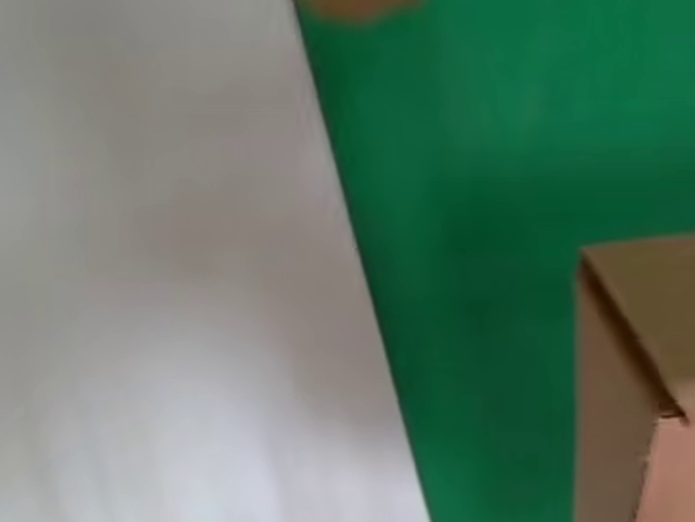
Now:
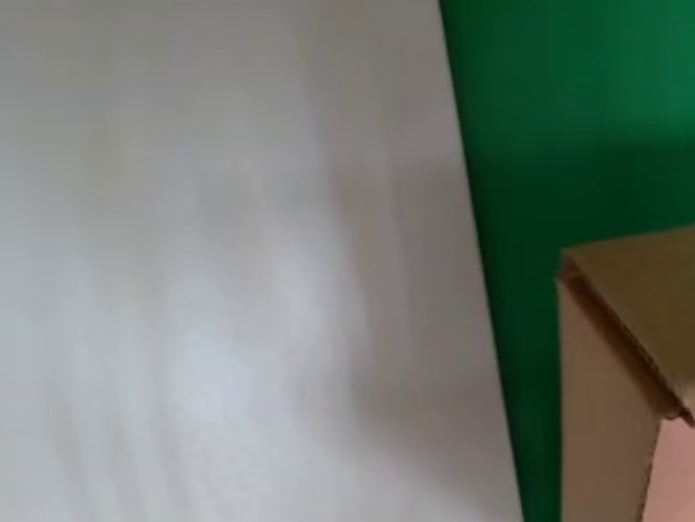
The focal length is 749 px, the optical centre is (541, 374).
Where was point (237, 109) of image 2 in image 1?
[186, 147]
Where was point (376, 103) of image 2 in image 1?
[281, 140]
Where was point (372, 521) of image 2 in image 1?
[297, 448]
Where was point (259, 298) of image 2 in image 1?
[205, 277]
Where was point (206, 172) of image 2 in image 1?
[166, 190]
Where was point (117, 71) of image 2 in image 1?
[104, 125]
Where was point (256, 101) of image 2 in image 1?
[199, 142]
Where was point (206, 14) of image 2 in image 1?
[164, 87]
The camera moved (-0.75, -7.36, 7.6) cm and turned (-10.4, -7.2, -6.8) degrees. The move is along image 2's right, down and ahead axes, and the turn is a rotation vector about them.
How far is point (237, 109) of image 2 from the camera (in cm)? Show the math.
Same point in image 1: (186, 147)
Lens distortion: small
With the camera's turn undone = (186, 147) rotated by (10.4, 7.2, 6.8) degrees = (310, -33)
Disparity in y = -33 - 109 = -142 px
Pixels from centre = -33 - 374 = -407 px
Depth = (focal length * move down - pixels from centre * move ahead) / disparity = (749 * (-7.36) - (-407) * 7.6) / (-142) = (-5512.64 - (-3093.2)) / (-142) = -2419.44 / (-142) = 17.0 cm
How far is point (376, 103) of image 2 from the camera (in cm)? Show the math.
Same point in image 1: (281, 140)
Lens distortion: small
With the camera's turn undone = (281, 140) rotated by (10.4, 7.2, 6.8) degrees = (405, -35)
Disparity in y = -35 - 103 = -138 px
Pixels from centre = -35 - 374 = -409 px
Depth = (focal length * move down - pixels from centre * move ahead) / disparity = (749 * (-7.36) - (-409) * 7.6) / (-138) = (-5512.64 - (-3108.4)) / (-138) = -2404.24 / (-138) = 17.4 cm
